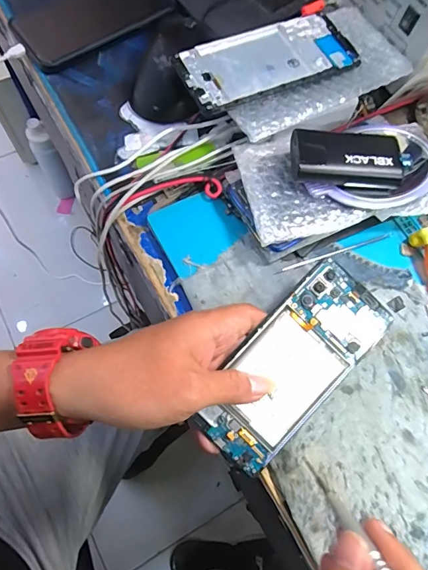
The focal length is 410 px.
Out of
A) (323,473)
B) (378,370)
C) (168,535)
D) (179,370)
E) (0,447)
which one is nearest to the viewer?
(179,370)

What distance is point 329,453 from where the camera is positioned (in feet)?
0.949

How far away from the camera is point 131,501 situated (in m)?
1.016

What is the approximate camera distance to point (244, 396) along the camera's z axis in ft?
0.890

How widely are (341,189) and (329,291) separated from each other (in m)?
0.089

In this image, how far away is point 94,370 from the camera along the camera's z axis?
9.79 inches

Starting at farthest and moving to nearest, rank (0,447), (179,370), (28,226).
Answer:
(28,226), (0,447), (179,370)

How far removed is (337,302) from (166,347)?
0.427 feet

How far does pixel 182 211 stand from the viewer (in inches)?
14.13

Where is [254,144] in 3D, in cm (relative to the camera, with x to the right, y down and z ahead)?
(3.4, -11.8, 34.6)

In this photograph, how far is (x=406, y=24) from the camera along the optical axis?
1.216ft

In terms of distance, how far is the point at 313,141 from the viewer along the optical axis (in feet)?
1.058

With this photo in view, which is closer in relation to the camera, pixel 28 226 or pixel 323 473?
pixel 323 473

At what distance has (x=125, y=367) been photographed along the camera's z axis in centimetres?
24.5

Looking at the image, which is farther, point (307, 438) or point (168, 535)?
point (168, 535)

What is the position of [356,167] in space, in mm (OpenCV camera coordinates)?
(111, -91, 316)

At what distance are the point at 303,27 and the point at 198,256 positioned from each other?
0.774 feet

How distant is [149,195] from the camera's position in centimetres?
36.5

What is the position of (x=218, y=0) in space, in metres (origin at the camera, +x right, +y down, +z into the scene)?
(0.005, -0.302, 0.438)

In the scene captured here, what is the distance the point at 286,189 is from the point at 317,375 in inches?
5.87

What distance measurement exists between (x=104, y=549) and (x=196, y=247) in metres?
0.943

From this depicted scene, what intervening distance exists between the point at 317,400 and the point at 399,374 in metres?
0.077

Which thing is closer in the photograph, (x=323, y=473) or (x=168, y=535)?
(x=323, y=473)
